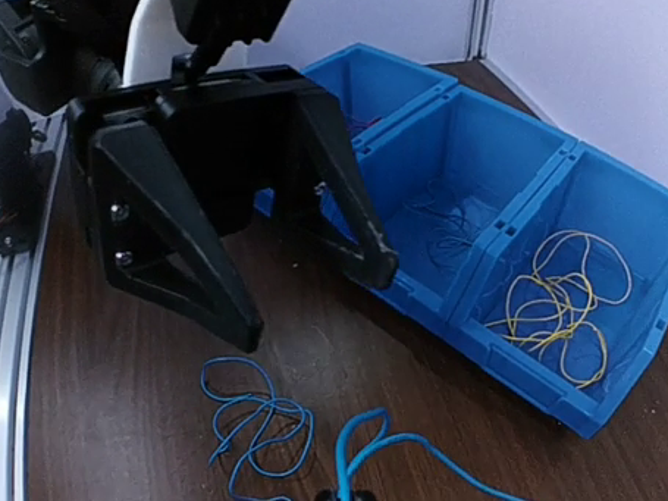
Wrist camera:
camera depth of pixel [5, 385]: 40.7 centimeters.
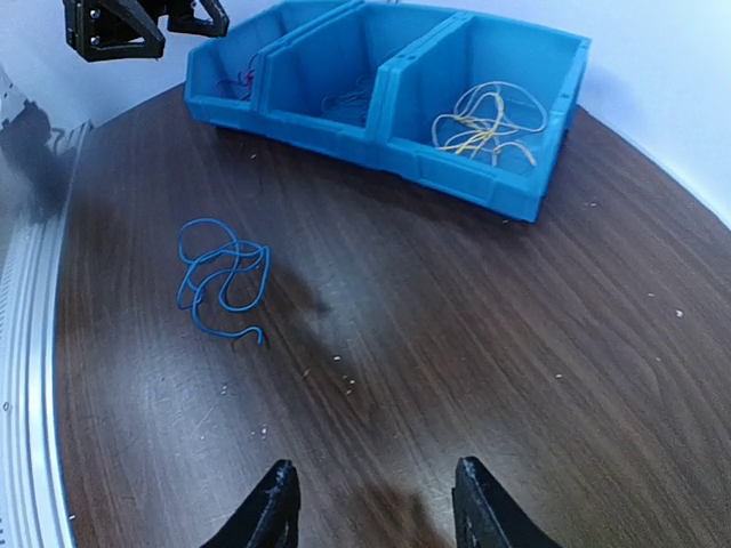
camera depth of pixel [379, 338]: 28.5 centimeters.
